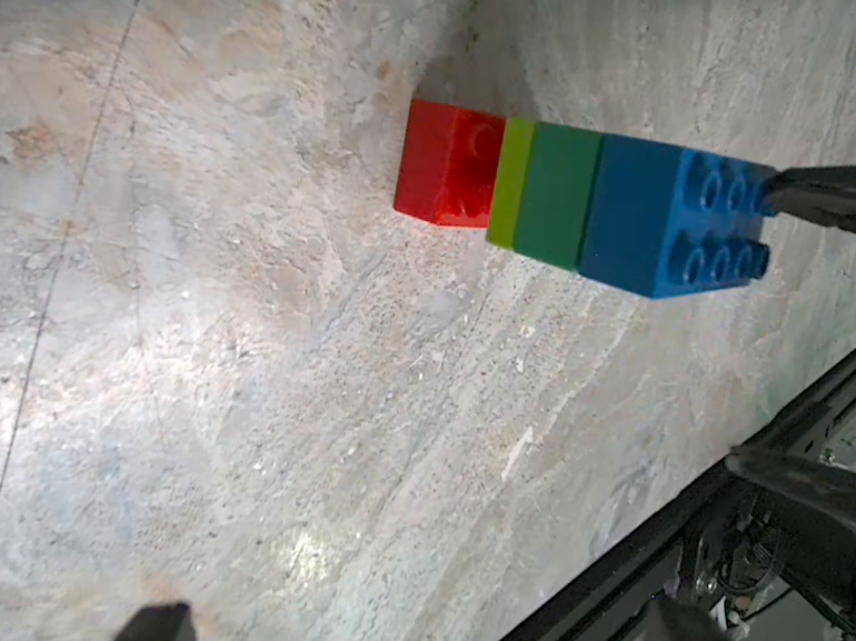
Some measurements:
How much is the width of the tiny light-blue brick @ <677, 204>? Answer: I'd say 0.032 m.
